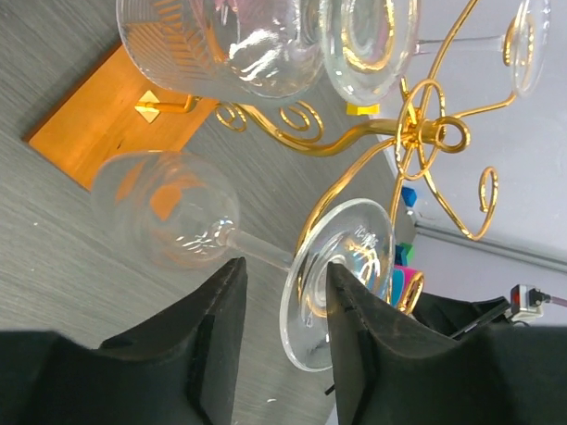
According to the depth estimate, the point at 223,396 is 102 millimetres from the camera.
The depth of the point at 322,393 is 908 millimetres.
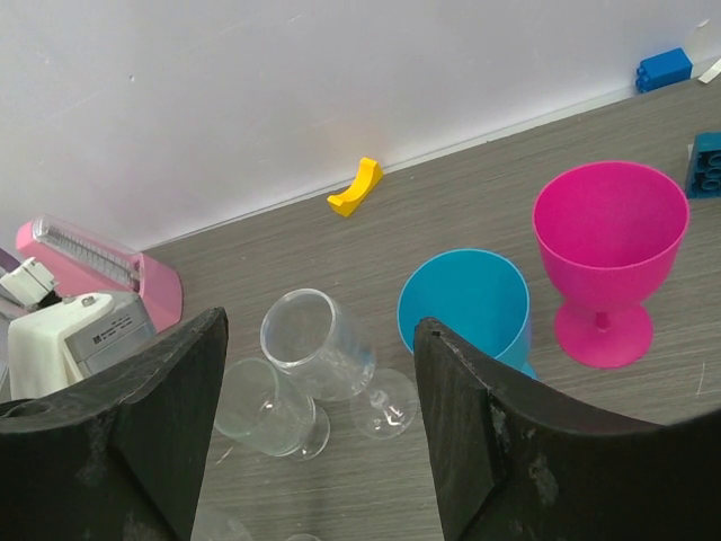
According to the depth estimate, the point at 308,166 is 645 millimetres from the camera.
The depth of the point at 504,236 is 518 millimetres.
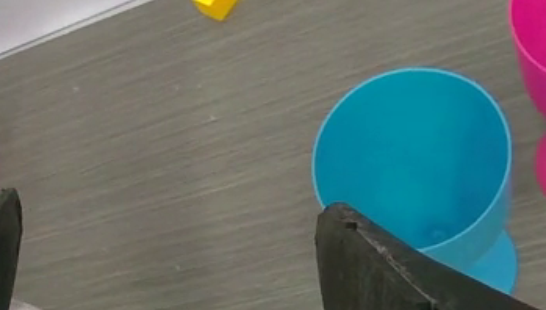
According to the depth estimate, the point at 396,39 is 517 millimetres from the camera.
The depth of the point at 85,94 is 607 millimetres.
